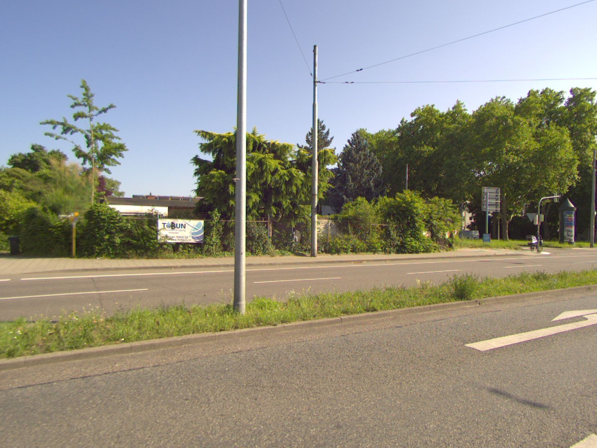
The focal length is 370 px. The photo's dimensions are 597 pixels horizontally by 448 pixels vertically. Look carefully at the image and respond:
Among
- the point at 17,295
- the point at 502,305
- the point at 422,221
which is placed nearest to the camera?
the point at 502,305

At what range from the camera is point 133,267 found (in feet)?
46.0

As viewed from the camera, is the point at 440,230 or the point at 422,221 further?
the point at 440,230

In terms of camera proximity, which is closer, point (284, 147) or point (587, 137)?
point (284, 147)

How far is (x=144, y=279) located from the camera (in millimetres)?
10591

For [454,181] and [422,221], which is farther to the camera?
[454,181]

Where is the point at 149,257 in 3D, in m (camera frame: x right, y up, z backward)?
(-6.50, -1.39, -16.15)

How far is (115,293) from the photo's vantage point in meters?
8.33

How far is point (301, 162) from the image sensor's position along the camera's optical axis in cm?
2067

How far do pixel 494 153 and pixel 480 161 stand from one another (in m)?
2.04

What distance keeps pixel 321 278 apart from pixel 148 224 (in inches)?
397

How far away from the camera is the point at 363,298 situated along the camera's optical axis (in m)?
6.94

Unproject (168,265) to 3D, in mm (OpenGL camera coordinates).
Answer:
(-5143, -1595, -14674)

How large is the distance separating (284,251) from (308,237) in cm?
156

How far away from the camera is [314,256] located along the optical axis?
19147mm

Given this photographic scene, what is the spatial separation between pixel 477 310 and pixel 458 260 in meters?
14.0

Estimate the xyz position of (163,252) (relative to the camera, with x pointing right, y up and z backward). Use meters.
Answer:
(-6.04, -1.21, -16.54)

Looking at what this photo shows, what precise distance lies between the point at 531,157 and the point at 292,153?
38.5m

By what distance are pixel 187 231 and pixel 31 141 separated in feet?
121

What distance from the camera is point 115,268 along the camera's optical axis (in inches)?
540

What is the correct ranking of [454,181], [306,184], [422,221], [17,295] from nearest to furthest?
[17,295] < [306,184] < [422,221] < [454,181]

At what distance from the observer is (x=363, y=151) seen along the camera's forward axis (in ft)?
170

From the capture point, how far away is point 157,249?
1645cm
